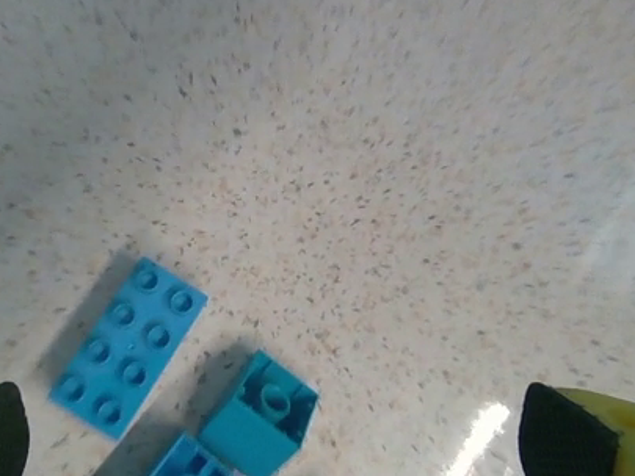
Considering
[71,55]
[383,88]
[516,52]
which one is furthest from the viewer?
[516,52]

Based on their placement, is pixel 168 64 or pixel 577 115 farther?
pixel 577 115

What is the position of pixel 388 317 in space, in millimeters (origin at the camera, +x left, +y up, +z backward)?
(-31, -35, -280)

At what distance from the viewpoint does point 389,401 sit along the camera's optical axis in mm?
272

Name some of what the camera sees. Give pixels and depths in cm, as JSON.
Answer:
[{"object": "counter", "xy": [312, 54], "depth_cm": 29.7}]

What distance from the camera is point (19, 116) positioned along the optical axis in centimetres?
25.6

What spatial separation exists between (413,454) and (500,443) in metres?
0.04

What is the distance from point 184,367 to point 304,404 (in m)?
0.05

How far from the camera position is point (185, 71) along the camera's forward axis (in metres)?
0.28

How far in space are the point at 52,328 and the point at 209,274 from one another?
0.07 meters

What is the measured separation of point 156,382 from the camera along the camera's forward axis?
232 millimetres

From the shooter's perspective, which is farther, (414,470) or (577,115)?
(577,115)

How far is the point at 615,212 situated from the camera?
1.054 feet

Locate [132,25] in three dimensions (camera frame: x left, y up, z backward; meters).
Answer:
(0.088, 0.101, -0.277)

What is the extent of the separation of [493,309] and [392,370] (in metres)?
0.06

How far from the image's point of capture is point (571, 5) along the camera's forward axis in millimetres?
343

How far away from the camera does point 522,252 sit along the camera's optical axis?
0.995ft

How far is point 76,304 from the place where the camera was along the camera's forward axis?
0.25m
